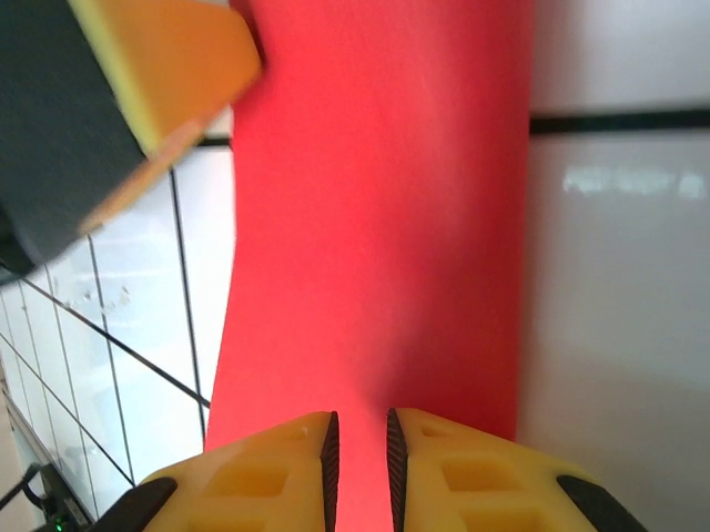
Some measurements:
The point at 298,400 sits 12.5cm from the camera.
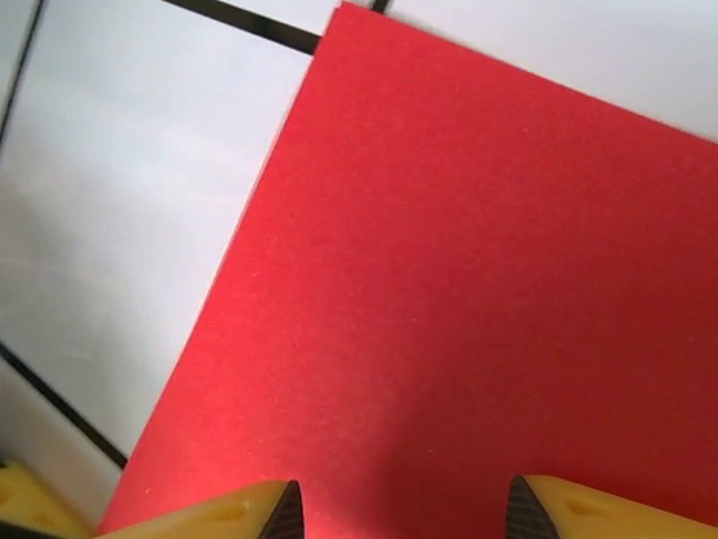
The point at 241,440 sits 12.1cm from the camera.
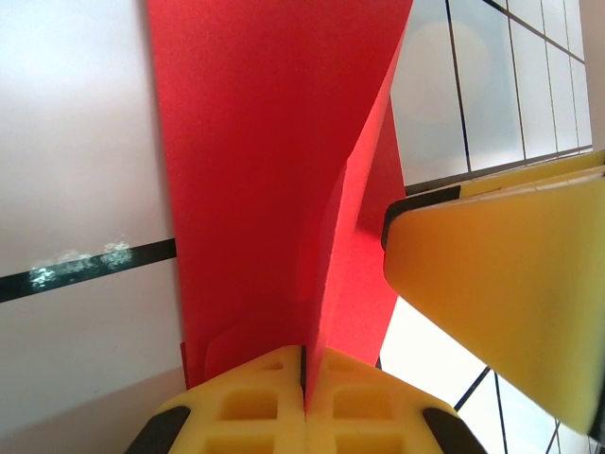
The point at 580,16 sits 44.8cm from the camera.
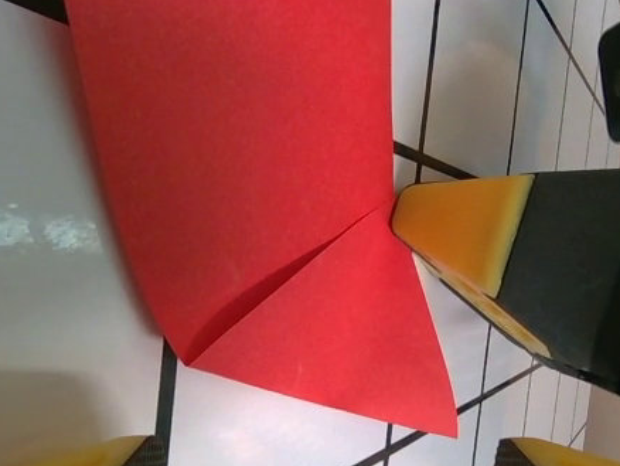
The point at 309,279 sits 13.7cm from the camera.
